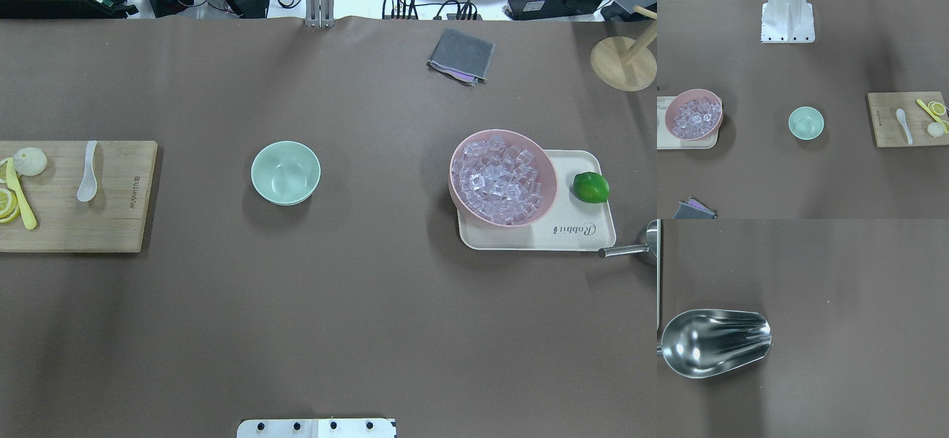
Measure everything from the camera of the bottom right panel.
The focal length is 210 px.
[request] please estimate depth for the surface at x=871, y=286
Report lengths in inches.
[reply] Close to 13.6 inches.
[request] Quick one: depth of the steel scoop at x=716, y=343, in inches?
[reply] Around 12.7 inches.
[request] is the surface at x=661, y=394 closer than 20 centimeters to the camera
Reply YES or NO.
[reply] NO
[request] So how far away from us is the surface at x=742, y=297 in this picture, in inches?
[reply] I'd say 13.2 inches.
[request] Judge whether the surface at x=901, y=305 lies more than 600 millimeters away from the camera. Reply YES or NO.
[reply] NO
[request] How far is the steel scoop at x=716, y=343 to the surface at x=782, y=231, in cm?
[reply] Estimated: 20.2 centimeters.
